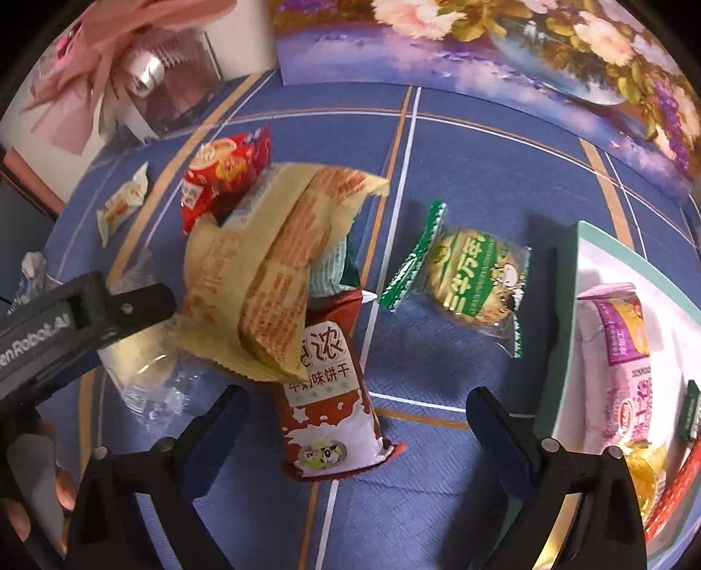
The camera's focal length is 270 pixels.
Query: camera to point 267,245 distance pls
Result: 8.1 cm.
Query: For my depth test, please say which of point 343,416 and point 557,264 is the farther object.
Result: Point 557,264.
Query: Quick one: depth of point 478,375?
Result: 12.5 cm.
